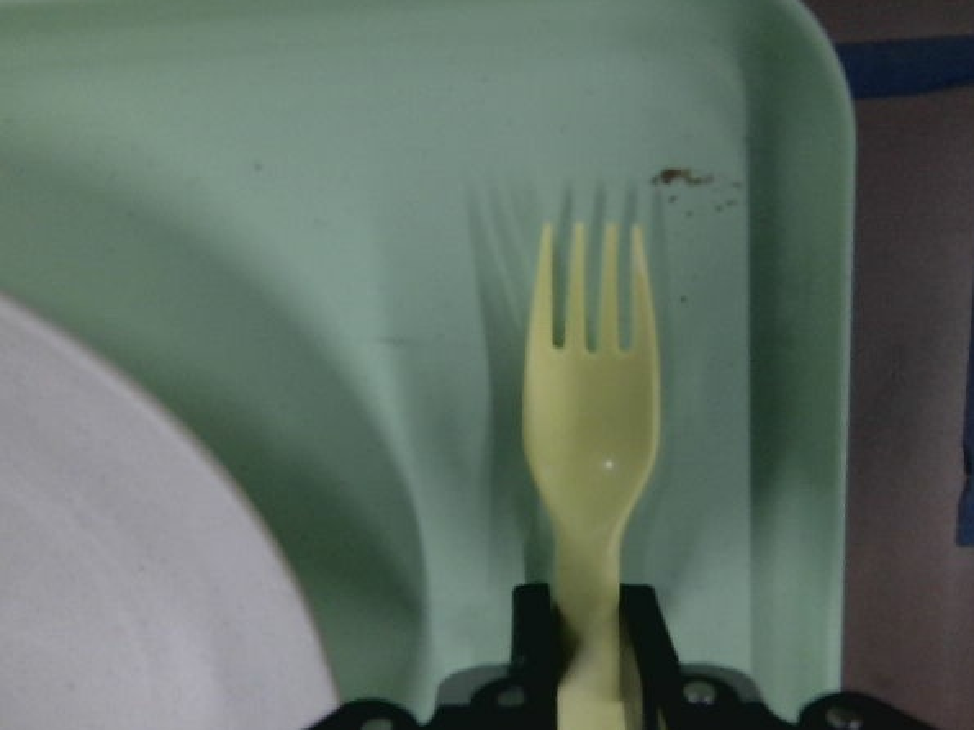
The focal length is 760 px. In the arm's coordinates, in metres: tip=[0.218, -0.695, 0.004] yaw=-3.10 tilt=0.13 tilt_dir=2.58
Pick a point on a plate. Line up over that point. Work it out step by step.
Plate: at (157, 630)
Where the gripper would land: (584, 636)
Offset right in the image ≈ -0.085 m
Offset up in the image ≈ 0.010 m
Image right, in the arm's axes = (cos(yaw), sin(yaw)) = (cos(-3.10), sin(-3.10)) = (-0.999, -0.042)
Image up, in the arm's axes = (-sin(yaw), cos(yaw)) = (0.042, -0.999)
Move = offset right × image right + offset up × image up = -0.085 × (-0.999, -0.042) + 0.010 × (0.042, -0.999) = (0.085, -0.006) m
New position = tip + move = (0.218, -0.695) + (0.085, -0.006) = (0.303, -0.701) m
Distance to move = √(0.085² + (-0.006)²) = 0.085 m
Lined up before the move (within 0.02 m)? 0.085 ≥ 0.02, so no
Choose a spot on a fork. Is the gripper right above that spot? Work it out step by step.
Fork: at (591, 400)
Where the gripper would land: (584, 636)
Offset right in the image ≈ 0.002 m
Offset up in the image ≈ 0.052 m
Image right, in the arm's axes = (cos(yaw), sin(yaw)) = (cos(-3.10), sin(-3.10)) = (-0.999, -0.042)
Image up, in the arm's axes = (-sin(yaw), cos(yaw)) = (0.042, -0.999)
Move = offset right × image right + offset up × image up = 0.002 × (-0.999, -0.042) + 0.052 × (0.042, -0.999) = (0.000, -0.052) m
New position = tip + move = (0.218, -0.695) + (0.000, -0.052) = (0.218, -0.747) m
Distance to move = √(0.000² + (-0.052)²) = 0.052 m
Lined up (within 0.02 m)? 0.052 ≥ 0.02, so no
